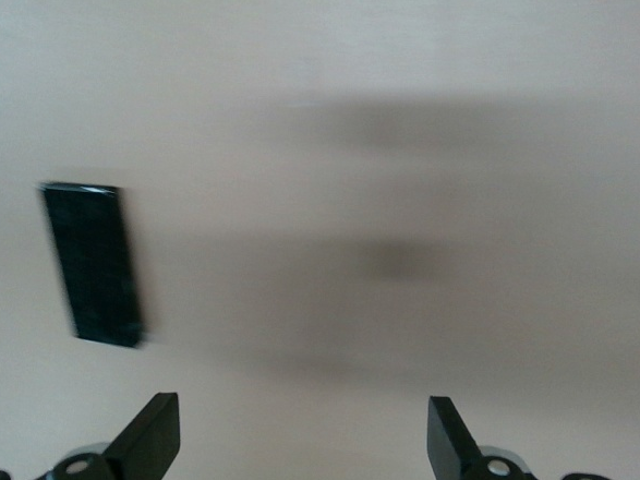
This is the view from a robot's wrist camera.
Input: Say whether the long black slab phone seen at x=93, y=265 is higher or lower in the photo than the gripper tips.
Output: In the photo, the long black slab phone seen at x=93, y=265 appears higher than the gripper tips.
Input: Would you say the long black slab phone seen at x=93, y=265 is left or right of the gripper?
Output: Pretty sure it's left.
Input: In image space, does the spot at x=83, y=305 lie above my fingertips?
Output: Yes.
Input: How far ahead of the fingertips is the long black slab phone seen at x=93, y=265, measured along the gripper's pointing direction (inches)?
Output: 8.3 in forward.
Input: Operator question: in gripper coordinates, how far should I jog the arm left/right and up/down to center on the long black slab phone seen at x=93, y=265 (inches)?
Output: Shift 7.9 in left and 1.0 in up.
